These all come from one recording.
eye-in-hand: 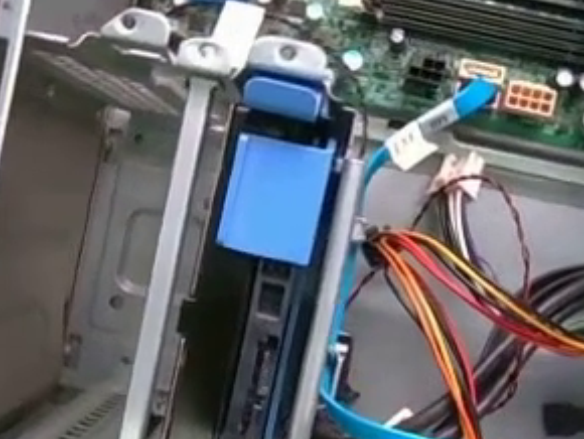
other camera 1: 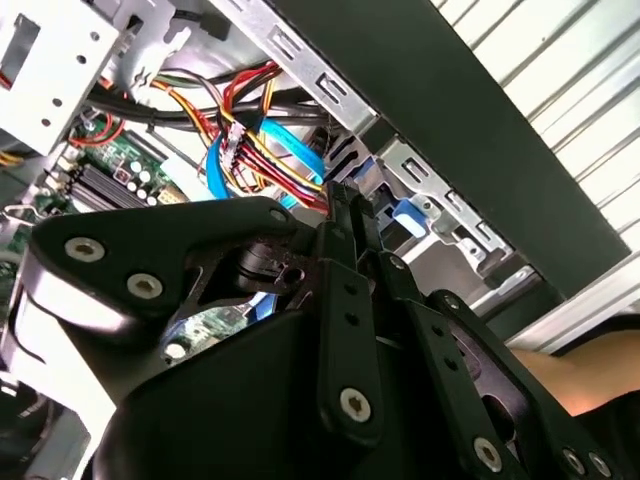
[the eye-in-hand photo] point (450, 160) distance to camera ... 32 cm
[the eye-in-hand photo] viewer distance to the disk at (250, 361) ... 18 cm
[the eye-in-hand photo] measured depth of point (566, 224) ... 32 cm
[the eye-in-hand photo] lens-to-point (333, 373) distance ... 24 cm
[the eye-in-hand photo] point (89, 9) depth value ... 28 cm
